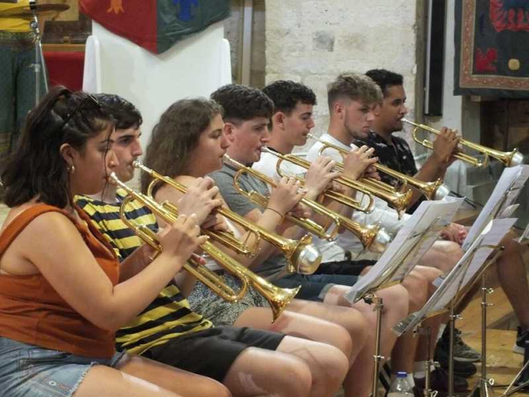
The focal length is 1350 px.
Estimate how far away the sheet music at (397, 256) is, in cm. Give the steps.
Opposite edges: (437, 200), (353, 303)
Real size ≈ 37.5 cm
Size in pixels = √((437 - 353)² + (303 - 200)²) = 133 px
Distance from the camera = focal length · real size / size in pixels = 1350 · 37.5 / 133 = 380.6 cm
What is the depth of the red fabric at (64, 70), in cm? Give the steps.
Opposite edges: (46, 67), (83, 67)
Real size ≈ 26.9 cm
Size in pixels = 83 - 46 = 37 px
Distance from the camera = focal length · real size / size in pixels = 1350 · 26.9 / 37 = 981.5 cm
